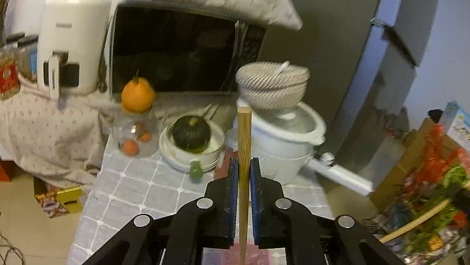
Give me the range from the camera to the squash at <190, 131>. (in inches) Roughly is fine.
19 in
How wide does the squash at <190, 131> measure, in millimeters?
103 mm
